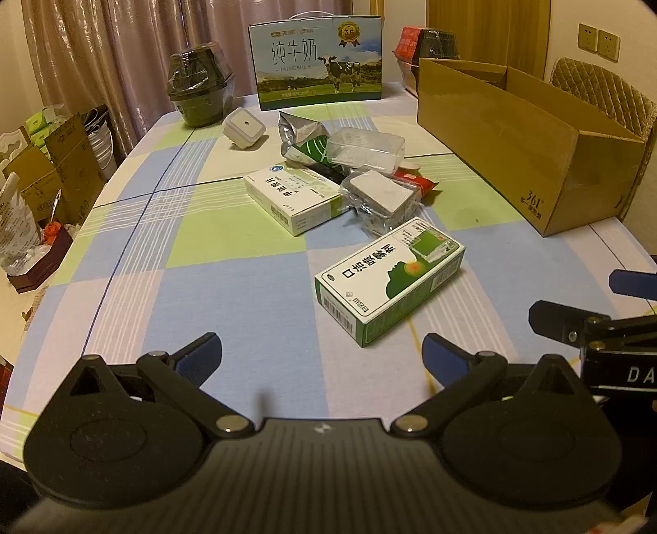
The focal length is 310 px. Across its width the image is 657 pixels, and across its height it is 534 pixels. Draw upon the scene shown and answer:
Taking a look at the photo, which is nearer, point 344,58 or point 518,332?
point 518,332

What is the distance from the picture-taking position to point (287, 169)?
364 mm

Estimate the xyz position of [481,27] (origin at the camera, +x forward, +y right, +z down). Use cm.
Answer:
(61.9, 46.9, -69.4)

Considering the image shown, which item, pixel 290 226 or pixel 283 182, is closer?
pixel 290 226

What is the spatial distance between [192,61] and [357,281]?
1.784 feet

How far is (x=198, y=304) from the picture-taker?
25.0 cm

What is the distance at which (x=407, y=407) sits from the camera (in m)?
0.18

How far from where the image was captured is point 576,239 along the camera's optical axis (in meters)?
0.27

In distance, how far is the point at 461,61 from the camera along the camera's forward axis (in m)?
0.42

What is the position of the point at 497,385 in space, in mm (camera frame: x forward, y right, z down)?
(78, 54, 38)

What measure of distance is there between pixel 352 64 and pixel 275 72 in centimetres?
16.3

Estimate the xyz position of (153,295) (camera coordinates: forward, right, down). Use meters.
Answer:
(0.260, -0.162, 0.032)

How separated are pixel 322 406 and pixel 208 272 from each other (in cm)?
16.6

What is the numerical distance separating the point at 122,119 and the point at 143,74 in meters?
0.27

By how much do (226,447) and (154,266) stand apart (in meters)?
0.29

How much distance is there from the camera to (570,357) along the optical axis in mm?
178

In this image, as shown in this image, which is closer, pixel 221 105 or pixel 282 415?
pixel 282 415

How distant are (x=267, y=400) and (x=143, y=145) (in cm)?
60.9

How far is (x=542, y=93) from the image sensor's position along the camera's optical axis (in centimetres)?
38.0

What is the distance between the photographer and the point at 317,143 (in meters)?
0.36

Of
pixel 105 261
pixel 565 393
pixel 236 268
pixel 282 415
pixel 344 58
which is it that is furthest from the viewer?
pixel 344 58

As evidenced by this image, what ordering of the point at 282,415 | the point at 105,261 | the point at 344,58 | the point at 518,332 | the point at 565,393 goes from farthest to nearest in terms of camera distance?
1. the point at 344,58
2. the point at 105,261
3. the point at 518,332
4. the point at 282,415
5. the point at 565,393

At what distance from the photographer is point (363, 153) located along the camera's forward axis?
34.0cm
